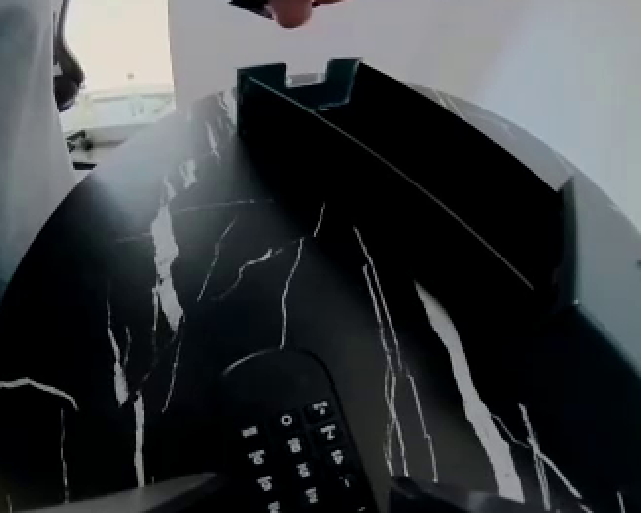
I'm checking: the surface at <52, 200> further than 8 centimetres from the camera? Answer yes or no.
Answer: yes
Is the distance from the camera to the surface at <523, 160> smaller than the distance from the camera to the surface at <320, 285>? Answer yes or no.
Answer: no
The surface at <91, 251> is how far from the camera? Roughly is fine. Don't use digits.
Answer: fourteen centimetres
For this image, determine the depth of the surface at <377, 427>. Roughly is fine. Don't use digits.
Answer: twelve centimetres
